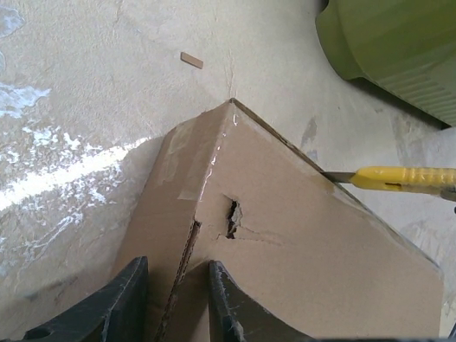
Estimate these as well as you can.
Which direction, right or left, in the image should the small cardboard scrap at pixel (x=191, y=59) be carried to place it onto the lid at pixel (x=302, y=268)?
right
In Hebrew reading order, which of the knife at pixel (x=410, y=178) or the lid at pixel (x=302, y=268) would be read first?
the knife
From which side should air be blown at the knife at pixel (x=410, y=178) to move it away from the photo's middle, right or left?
left
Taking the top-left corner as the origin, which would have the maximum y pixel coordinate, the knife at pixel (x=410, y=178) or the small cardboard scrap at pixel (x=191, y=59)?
the knife
